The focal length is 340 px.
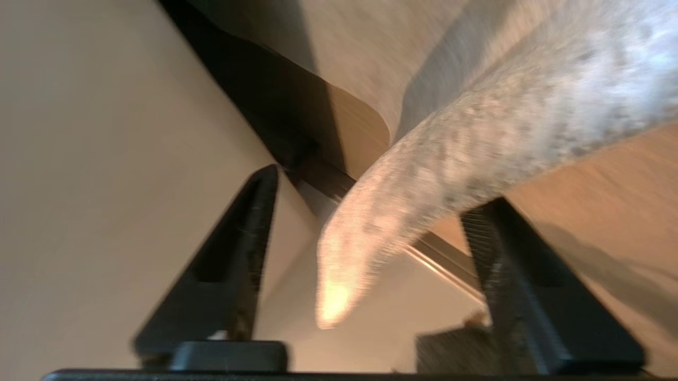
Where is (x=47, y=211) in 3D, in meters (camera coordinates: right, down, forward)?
(-0.208, 0.011, 0.243)

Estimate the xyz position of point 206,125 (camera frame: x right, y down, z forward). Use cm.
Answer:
(-12.5, -6.6, 32.0)

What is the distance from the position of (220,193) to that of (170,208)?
6.5 cm

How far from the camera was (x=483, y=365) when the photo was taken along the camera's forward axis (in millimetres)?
455

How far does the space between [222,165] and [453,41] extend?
257 mm

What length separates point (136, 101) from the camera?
24.9 cm

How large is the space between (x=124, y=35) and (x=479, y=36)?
0.241 metres

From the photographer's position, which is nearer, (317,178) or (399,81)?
(399,81)

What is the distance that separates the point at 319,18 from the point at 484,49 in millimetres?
187

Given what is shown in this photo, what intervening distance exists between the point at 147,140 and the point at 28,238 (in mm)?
105

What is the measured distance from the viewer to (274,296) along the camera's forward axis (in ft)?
2.679

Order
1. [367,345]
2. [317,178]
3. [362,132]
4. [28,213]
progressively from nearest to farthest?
[28,213]
[362,132]
[367,345]
[317,178]

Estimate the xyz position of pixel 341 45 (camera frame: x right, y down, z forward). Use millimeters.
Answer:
(2, -166, 376)

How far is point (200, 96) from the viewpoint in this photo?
11.60 inches

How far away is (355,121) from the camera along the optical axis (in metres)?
0.569

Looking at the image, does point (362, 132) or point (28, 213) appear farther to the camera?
point (362, 132)

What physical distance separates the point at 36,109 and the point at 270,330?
695 mm

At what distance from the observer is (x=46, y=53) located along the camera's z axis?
190 millimetres

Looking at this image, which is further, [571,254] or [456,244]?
[456,244]

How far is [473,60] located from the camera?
0.258 m

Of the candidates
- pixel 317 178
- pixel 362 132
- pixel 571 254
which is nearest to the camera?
pixel 571 254

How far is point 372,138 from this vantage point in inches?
22.91

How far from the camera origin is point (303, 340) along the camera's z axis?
0.781 metres
